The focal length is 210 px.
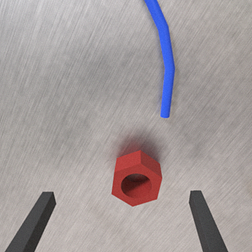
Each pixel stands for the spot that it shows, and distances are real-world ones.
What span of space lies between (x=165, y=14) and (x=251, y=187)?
141mm

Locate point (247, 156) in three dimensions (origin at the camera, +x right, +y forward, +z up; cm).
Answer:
(8.9, 14.5, -2.3)

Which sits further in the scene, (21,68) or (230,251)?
(230,251)

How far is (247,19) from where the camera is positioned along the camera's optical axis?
110 millimetres

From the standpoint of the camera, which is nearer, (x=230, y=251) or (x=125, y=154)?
(x=125, y=154)

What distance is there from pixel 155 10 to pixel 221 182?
12.8 centimetres

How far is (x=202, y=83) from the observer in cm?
12.6

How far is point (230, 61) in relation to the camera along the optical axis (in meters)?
0.120

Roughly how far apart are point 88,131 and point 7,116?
0.053m

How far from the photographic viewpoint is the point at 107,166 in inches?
6.08

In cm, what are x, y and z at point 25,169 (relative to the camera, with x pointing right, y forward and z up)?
(-7.4, 15.9, -3.2)

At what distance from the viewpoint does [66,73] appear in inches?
5.06

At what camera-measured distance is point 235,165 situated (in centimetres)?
14.9

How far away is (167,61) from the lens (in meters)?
0.116

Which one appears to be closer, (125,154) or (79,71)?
(79,71)

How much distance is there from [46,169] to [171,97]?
0.105m

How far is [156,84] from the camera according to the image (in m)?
0.128
